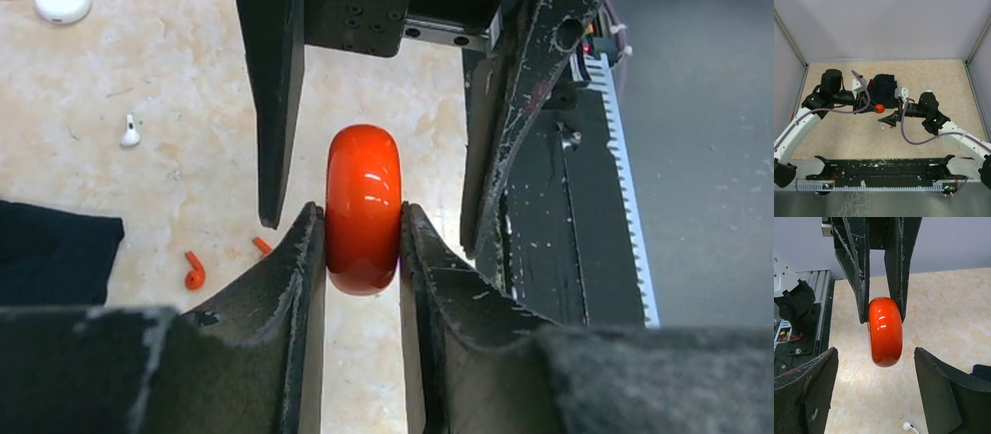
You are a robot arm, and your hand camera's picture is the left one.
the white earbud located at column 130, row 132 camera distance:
47.0 cm
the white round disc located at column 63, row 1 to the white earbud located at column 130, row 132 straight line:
16.0 cm
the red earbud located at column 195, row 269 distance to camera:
42.7 cm
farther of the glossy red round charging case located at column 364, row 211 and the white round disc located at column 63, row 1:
The white round disc
